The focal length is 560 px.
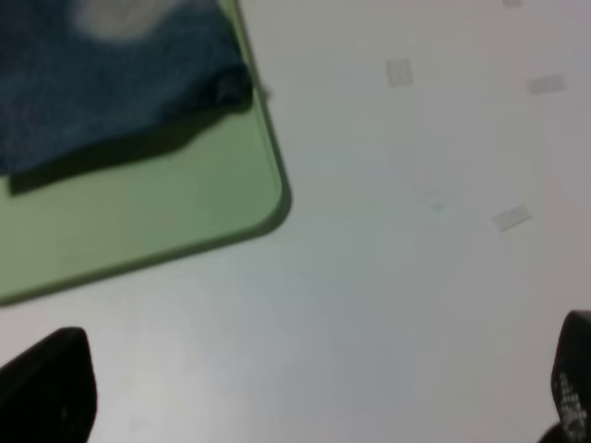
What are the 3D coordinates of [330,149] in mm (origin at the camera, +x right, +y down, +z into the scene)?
(28, -58, 466)

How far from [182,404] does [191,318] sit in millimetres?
60

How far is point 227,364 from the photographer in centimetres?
39.8

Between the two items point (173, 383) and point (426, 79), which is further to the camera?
point (426, 79)

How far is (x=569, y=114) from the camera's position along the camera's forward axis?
0.460 meters

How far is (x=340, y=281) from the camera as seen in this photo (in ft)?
1.371

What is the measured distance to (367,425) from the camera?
37.4 cm

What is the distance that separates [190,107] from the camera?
474 mm

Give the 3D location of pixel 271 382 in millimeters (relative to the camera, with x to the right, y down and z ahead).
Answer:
(-17, 113, 391)

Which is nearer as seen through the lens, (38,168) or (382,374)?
(382,374)

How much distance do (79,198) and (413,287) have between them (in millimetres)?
277

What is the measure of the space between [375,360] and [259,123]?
21.9cm

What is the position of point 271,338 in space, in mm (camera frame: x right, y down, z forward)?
(-17, 85, 404)

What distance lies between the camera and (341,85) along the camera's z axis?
0.492 m

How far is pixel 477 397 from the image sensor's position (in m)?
0.376

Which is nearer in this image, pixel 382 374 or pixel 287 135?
pixel 382 374

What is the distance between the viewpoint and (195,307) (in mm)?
419

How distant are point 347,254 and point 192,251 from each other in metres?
0.121

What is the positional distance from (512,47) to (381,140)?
147 millimetres

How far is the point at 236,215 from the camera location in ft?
1.462

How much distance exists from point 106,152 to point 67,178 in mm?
38
